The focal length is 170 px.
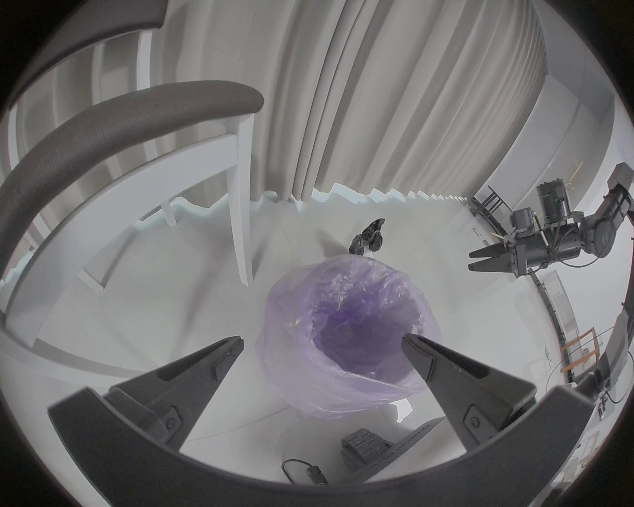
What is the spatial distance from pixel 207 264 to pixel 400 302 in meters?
0.526

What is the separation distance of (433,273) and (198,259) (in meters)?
0.970

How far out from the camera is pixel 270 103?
0.403m

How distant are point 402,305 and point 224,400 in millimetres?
432

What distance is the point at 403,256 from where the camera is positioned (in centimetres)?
73.7

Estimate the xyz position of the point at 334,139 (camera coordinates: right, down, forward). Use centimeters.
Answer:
(7.4, -47.1, 61.7)

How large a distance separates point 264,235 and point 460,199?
2.620 m

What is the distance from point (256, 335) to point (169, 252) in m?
0.393

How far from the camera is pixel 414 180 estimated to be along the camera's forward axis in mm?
1006

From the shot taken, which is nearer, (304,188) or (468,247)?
(304,188)

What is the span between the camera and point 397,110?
0.562 metres

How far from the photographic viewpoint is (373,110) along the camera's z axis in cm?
57.3

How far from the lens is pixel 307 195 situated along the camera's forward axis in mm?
716

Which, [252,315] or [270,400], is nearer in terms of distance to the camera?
[270,400]

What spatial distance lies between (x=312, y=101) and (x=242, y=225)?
1.536 feet

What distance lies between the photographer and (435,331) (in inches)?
9.86

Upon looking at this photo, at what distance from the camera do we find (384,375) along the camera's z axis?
197 mm

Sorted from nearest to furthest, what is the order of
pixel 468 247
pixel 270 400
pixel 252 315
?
1. pixel 270 400
2. pixel 252 315
3. pixel 468 247

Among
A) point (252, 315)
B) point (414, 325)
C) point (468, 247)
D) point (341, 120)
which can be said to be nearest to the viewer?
point (414, 325)

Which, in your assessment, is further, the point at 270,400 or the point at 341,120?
the point at 341,120

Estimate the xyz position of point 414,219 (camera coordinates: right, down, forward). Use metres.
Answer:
(0.637, -0.229, 1.003)

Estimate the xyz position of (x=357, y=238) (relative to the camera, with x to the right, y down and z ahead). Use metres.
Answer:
(0.138, -0.054, 0.566)

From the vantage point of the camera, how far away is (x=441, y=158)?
3.330 feet
